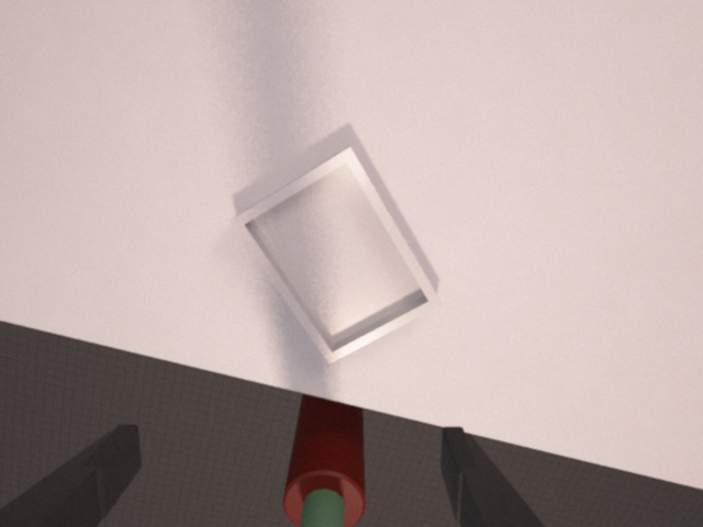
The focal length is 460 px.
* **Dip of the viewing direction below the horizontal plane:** 71 degrees
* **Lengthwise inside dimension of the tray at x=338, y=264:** 144 mm
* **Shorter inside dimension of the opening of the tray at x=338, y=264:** 102 mm
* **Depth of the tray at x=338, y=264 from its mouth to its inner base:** 15 mm
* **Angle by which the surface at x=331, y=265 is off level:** 0 degrees
